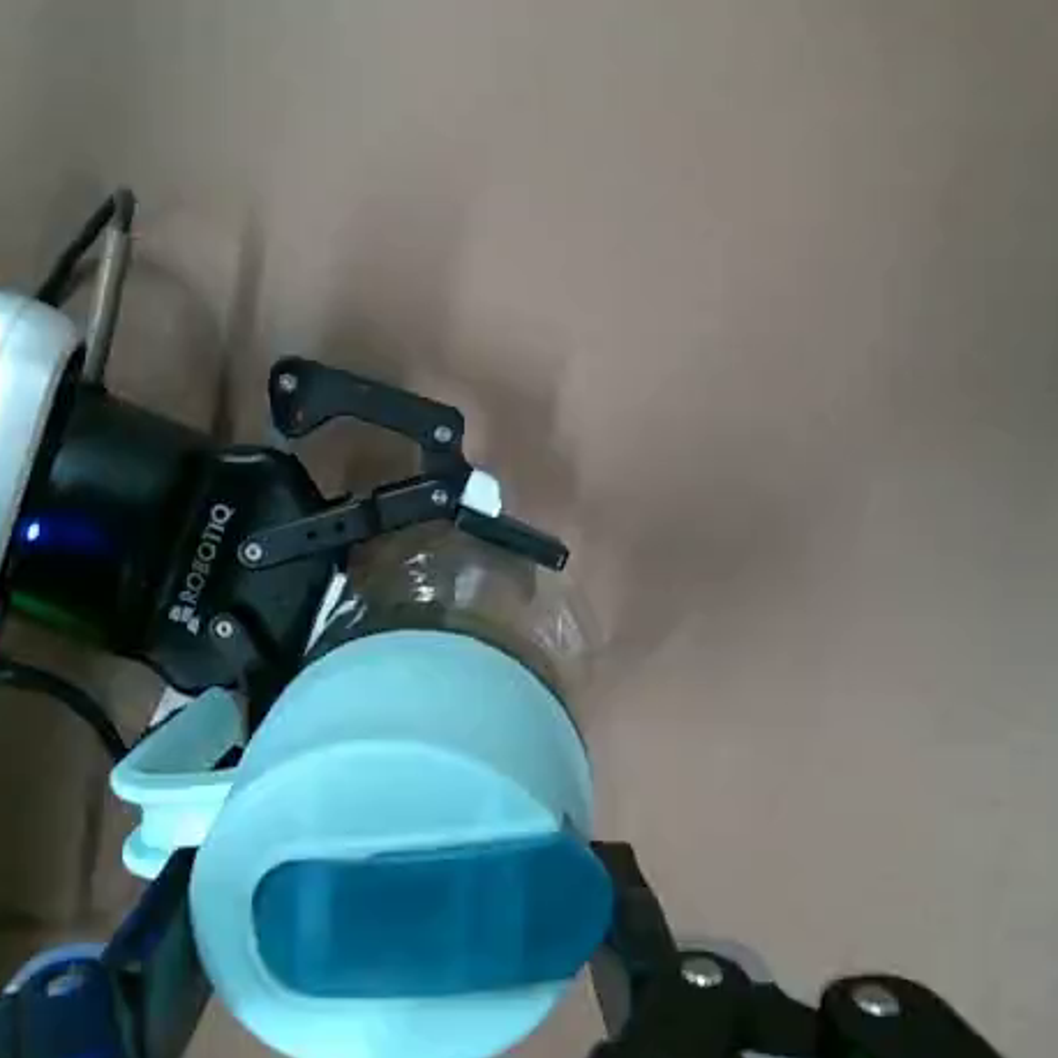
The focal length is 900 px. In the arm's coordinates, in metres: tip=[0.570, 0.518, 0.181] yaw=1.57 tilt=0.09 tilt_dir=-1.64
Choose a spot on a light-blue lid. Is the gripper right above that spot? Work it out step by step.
Light-blue lid: pixel (405, 888)
Spot straight below the gripper: (409, 871)
Offset right in the image ≈ 0.004 m
Offset up in the image ≈ 0.013 m
Image right, in the arm's axes = (cos(yaw), sin(yaw)) = (cos(1.57), sin(1.57)) = (0.001, 1.000)
Image up, in the arm's axes = (-sin(yaw), cos(yaw)) = (-1.000, 0.001)
Move = offset right × image right + offset up × image up = 0.004 × (0.001, 1.000) + 0.013 × (-1.000, 0.001) = (-0.013, 0.004) m
New position = tip + move = (0.570, 0.518) + (-0.013, 0.004) = (0.557, 0.522) m
Distance to move = √((-0.013)² + 0.004²) = 0.014 m
Lined up (within 0.02 m)? 0.014 < 0.02, so yes
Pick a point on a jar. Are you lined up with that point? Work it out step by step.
Jar: pixel (490, 590)
Spot straight below the gripper: (409, 871)
Offset right in the image ≈ 0.009 m
Offset up in the image ≈ 0.035 m
Image right, in the arm's axes = (cos(yaw), sin(yaw)) = (cos(1.57), sin(1.57)) = (0.001, 1.000)
Image up, in the arm's axes = (-sin(yaw), cos(yaw)) = (-1.000, 0.001)
Move = offset right × image right + offset up × image up = 0.009 × (0.001, 1.000) + 0.035 × (-1.000, 0.001) = (-0.035, 0.009) m
New position = tip + move = (0.570, 0.518) + (-0.035, 0.009) = (0.535, 0.527) m
Distance to move = √((-0.035)² + 0.009²) = 0.036 m
Lined up (within 0.02 m)? 0.036 ≥ 0.02, so no
